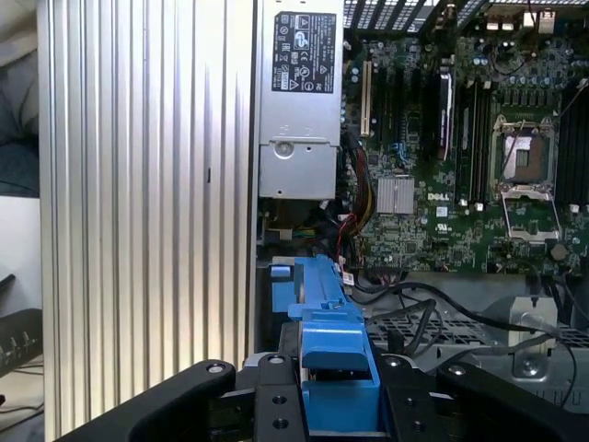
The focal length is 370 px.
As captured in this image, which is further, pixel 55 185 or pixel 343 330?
pixel 55 185

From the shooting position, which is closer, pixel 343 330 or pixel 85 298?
pixel 343 330

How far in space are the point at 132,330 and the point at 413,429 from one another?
1.588 feet

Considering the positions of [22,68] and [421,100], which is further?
[22,68]

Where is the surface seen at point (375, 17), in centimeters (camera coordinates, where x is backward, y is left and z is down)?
(-40.7, -9.1, -23.4)

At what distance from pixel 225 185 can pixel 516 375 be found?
1.310ft

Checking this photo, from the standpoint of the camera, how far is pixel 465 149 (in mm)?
445

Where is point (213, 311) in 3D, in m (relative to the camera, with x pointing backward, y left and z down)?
(-0.488, 0.108, 0.114)

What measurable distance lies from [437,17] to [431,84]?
0.069 metres

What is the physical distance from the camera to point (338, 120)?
0.994 feet

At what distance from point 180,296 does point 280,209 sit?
0.696 feet

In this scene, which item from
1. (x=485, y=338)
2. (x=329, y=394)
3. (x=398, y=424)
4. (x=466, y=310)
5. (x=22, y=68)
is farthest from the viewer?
(x=22, y=68)

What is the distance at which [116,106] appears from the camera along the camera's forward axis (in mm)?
479

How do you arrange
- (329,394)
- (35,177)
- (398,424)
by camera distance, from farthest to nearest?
(35,177) → (329,394) → (398,424)

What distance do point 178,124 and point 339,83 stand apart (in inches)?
10.30

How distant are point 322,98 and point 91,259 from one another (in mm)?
380

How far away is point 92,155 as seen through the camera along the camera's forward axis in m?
0.482

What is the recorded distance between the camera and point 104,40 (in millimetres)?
468

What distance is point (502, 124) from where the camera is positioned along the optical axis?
443mm

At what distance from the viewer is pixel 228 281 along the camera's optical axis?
0.485 m

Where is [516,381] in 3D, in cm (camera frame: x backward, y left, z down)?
(-37.5, -23.2, 16.2)

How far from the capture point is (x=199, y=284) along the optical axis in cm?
48.6

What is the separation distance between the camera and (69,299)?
0.490 m
